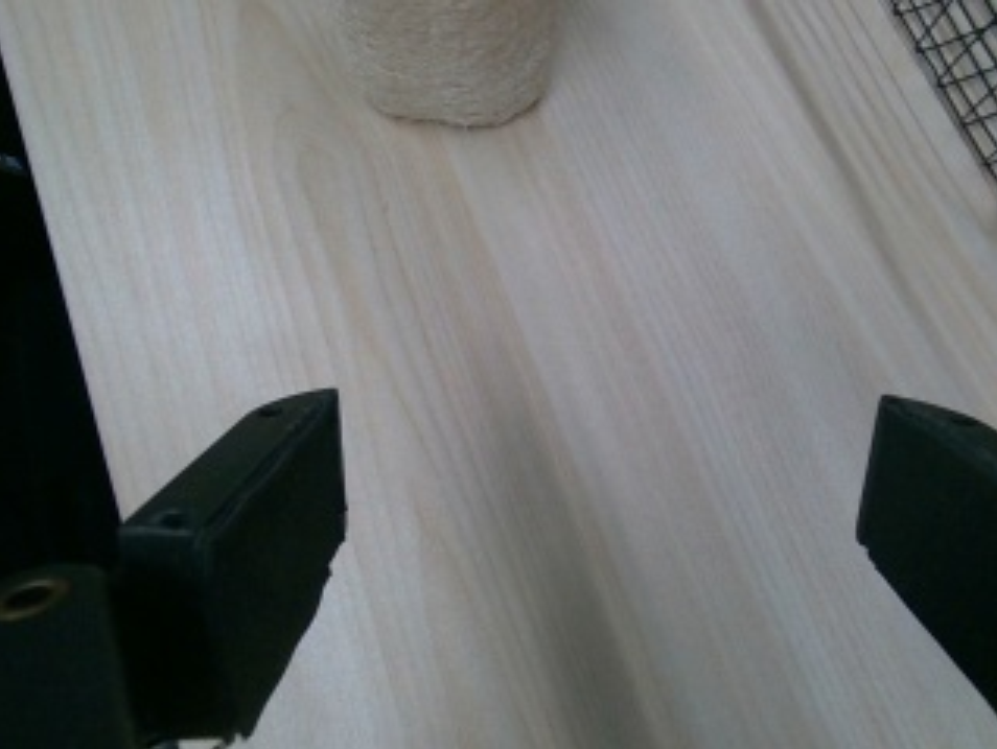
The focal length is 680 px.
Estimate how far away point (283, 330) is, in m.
0.173
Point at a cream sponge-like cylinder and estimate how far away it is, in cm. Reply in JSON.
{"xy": [456, 54], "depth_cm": 16.2}
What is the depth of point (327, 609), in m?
0.158
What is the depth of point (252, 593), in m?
0.072
